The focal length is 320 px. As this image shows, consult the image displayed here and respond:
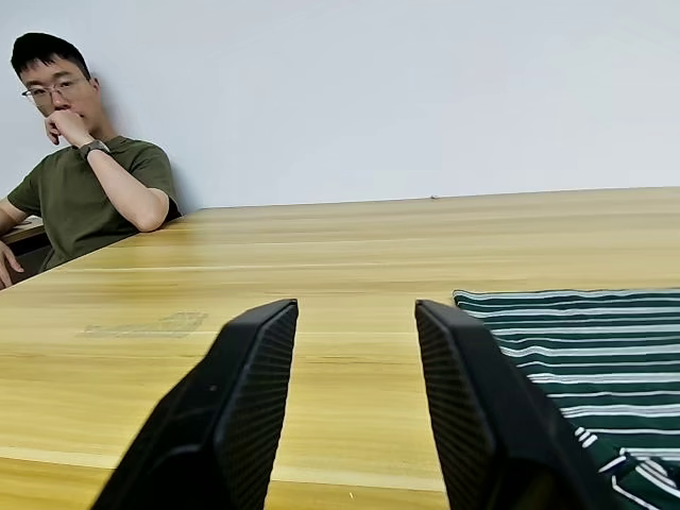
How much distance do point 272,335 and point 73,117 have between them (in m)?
1.035

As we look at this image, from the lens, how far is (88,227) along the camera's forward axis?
0.804m

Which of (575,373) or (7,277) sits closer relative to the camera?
(575,373)

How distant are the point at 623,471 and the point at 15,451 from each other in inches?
15.27

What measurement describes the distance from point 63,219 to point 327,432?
94.5 centimetres

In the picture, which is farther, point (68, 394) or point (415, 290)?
point (415, 290)

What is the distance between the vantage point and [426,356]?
0.282 ft

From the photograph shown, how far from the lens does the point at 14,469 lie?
20.5 cm

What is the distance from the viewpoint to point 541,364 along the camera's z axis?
0.824 feet

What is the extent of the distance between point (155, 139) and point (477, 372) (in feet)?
3.461

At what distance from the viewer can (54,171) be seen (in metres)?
0.813

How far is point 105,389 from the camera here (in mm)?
274

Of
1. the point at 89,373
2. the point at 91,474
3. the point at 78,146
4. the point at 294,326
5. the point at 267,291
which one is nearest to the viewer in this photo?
the point at 294,326

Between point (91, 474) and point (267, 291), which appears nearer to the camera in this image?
point (91, 474)

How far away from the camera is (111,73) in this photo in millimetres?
825

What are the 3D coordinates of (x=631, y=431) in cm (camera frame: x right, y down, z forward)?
(17.6, 9.6, 19.6)

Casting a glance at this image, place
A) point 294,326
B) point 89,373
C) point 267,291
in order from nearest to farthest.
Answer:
point 294,326 < point 89,373 < point 267,291

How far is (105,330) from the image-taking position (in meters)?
0.357

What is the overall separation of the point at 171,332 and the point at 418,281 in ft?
0.976

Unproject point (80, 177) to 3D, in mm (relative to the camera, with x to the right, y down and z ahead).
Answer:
(-669, -249, 811)

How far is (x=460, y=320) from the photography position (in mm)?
76

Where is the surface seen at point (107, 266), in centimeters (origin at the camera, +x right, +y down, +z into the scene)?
(-40.1, -1.8, 54.5)

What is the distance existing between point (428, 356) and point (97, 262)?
2.163ft
